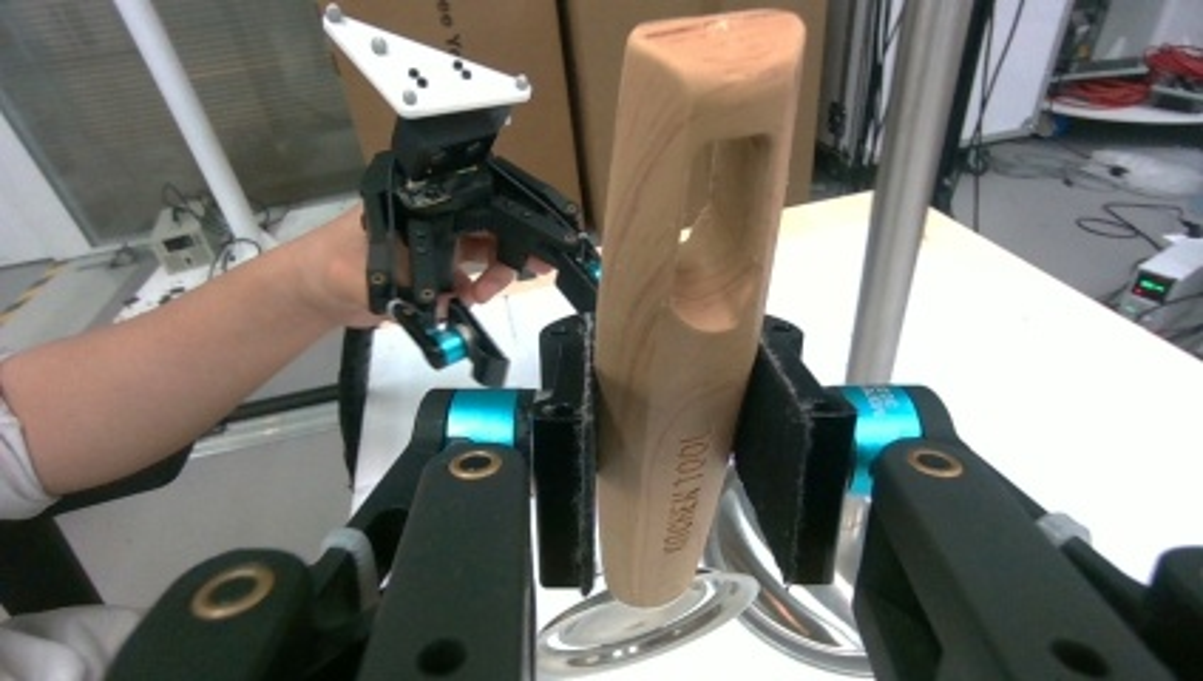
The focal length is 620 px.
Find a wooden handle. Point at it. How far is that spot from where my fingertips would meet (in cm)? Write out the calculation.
Where the fingertips would meet: at (649, 375), depth ≈ 11.2 cm
Wooden handle: at (713, 66), depth ≈ 6.3 cm
Forward = object depth - fingertip depth = 6.3 - 11.2 = -4.9 cm
Right of the fingertips ≈ 0.3 cm
Down from the fingertips ≈ -3.5 cm
Straight-line distance = sqrt(forward^2 + right^2 + down^2) = sqrt((-4.9)^2 + 0.3^2 + (-3.5)^2) = 6.0 cm
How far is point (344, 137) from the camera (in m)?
2.516
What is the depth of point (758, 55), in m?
0.065
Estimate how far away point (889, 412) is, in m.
0.081
